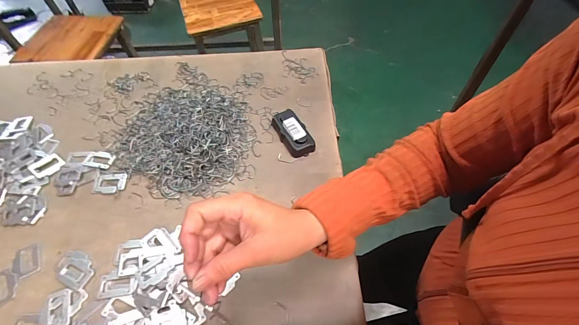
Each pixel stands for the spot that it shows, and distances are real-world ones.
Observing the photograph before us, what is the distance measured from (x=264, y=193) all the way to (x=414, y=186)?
0.265 meters

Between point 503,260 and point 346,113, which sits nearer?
point 503,260

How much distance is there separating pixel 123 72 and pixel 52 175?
29.2 centimetres

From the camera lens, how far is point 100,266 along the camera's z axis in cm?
44.8

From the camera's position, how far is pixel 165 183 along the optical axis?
52.2cm

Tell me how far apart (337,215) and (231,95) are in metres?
0.463

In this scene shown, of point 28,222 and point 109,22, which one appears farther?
point 109,22

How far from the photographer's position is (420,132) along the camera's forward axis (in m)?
0.349

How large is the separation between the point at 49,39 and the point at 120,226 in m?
1.049

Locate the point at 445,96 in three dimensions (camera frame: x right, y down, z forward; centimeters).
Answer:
(102.4, -43.3, 191.6)

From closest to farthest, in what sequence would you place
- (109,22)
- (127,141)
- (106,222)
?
1. (106,222)
2. (127,141)
3. (109,22)

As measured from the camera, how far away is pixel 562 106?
207 millimetres

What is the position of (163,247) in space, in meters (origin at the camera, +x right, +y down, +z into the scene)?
(-0.191, 0.129, 0.445)

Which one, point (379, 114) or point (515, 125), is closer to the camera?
point (515, 125)

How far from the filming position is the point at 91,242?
467 mm

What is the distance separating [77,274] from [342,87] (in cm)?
175.0

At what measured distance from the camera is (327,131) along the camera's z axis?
59.8 centimetres

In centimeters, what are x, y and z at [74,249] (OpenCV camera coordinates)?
(-34.2, 13.8, 46.5)

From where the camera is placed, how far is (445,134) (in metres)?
0.322

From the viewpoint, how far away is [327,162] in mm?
547

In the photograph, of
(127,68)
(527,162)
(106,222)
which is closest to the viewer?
(527,162)

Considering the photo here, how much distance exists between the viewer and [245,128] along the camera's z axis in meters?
0.595

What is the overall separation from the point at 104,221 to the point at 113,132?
0.200 m
